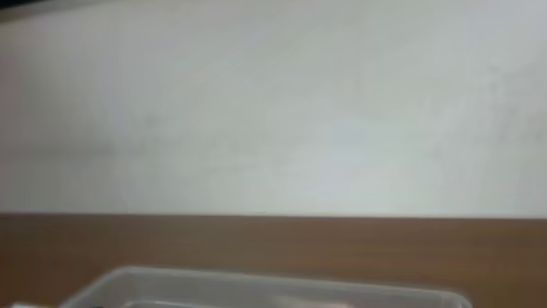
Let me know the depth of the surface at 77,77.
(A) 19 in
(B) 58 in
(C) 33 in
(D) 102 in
C
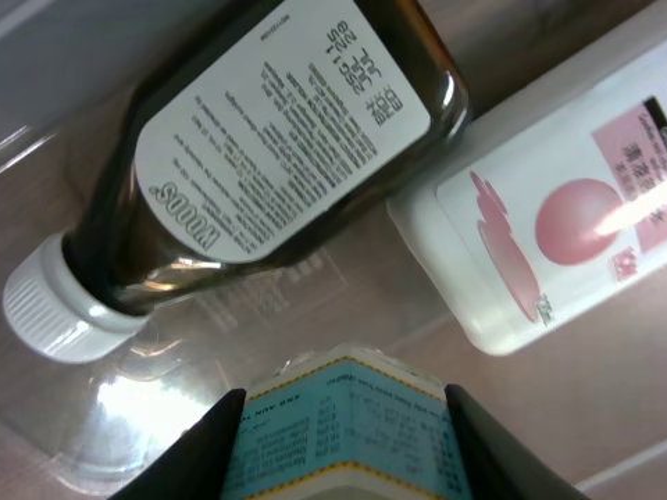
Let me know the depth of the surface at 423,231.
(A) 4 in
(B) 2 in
A
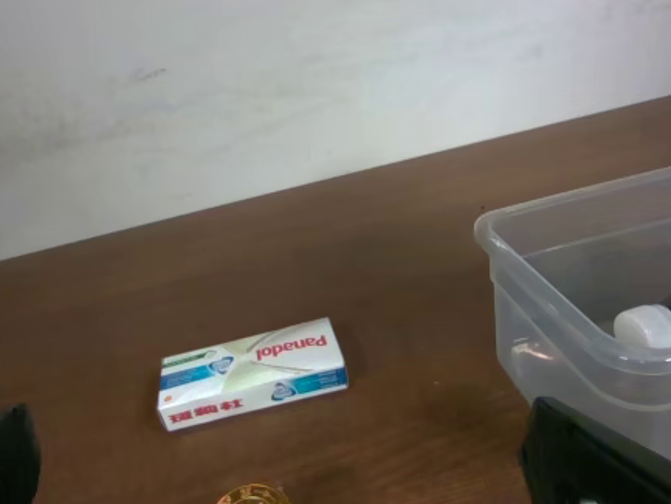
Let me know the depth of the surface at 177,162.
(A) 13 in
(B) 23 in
B
